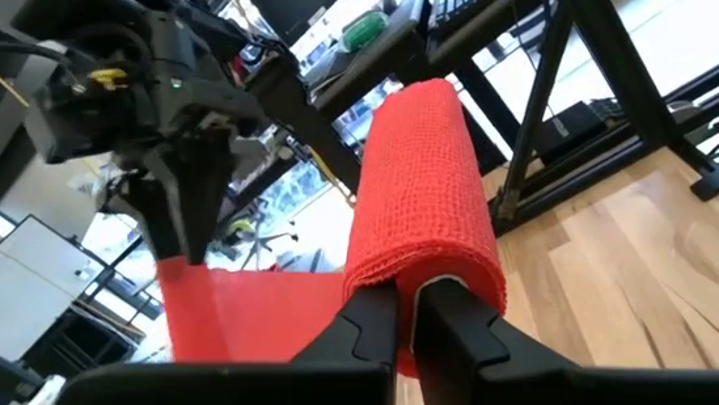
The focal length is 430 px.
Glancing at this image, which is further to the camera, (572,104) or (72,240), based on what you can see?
(72,240)

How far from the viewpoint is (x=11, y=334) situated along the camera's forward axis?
3.351 metres

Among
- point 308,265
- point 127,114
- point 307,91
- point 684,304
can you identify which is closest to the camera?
point 127,114

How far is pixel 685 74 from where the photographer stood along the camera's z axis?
66.27 inches

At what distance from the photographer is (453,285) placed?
0.088 m

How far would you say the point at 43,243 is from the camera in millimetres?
3674

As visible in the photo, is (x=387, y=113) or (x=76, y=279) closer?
(x=387, y=113)

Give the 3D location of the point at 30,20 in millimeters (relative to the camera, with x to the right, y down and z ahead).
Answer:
(-200, -111, 255)

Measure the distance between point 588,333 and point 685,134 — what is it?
0.945ft

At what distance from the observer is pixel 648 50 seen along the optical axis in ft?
6.396

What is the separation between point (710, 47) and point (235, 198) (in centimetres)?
218.8

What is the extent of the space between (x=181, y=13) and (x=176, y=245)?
8.38 inches

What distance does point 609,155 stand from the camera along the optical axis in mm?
574

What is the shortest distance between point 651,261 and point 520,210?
198mm

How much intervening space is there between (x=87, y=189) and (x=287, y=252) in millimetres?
1922

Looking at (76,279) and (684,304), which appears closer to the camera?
(684,304)

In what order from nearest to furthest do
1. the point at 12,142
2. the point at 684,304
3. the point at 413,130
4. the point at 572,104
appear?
the point at 413,130, the point at 684,304, the point at 572,104, the point at 12,142

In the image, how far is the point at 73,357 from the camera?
3.658m

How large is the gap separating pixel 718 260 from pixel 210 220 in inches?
17.97

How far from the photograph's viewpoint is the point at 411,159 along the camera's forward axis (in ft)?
0.394

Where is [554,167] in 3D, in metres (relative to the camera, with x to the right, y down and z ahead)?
(0.289, -0.052, 0.628)

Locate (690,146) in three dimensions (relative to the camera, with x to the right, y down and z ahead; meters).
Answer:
(0.403, -0.068, 0.512)

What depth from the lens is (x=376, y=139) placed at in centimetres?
14.2
